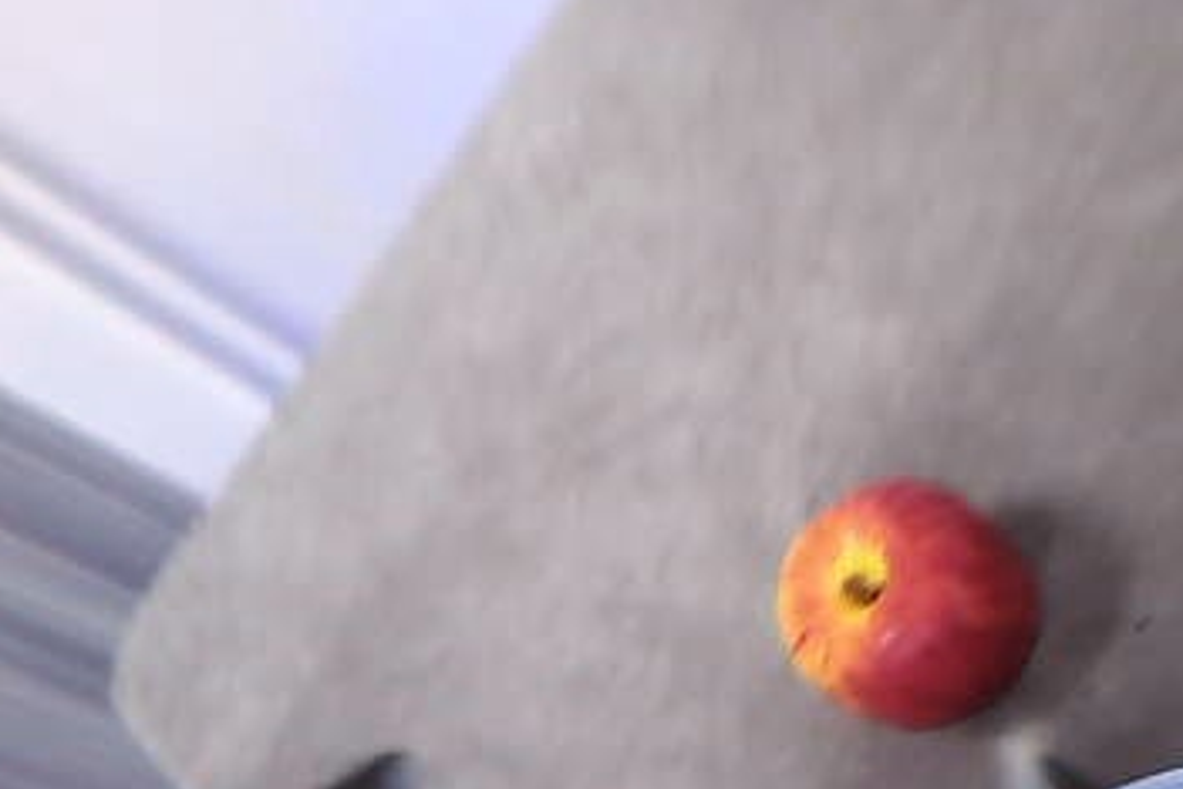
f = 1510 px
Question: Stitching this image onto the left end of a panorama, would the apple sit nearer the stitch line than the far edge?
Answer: yes

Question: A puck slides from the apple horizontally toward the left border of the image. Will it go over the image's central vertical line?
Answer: yes

